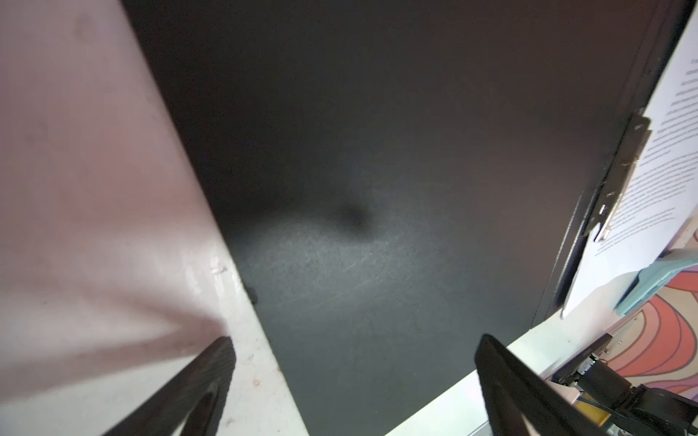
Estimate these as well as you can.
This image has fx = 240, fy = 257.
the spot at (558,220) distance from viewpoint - 0.19 m
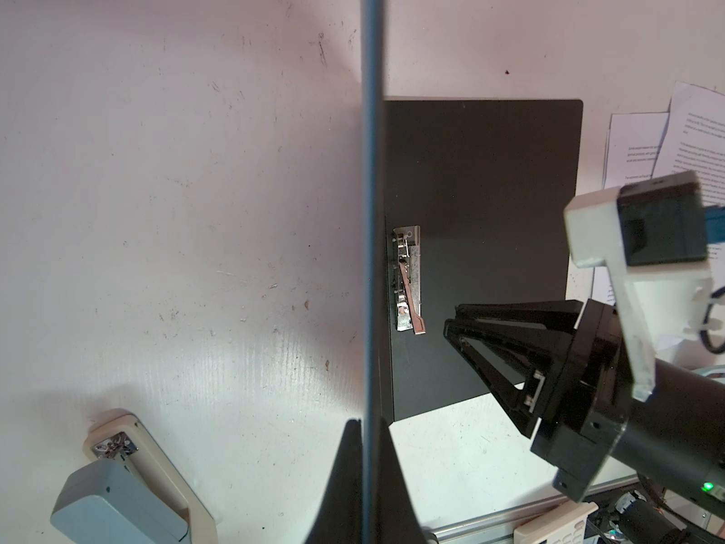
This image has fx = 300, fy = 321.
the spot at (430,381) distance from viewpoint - 0.35 m
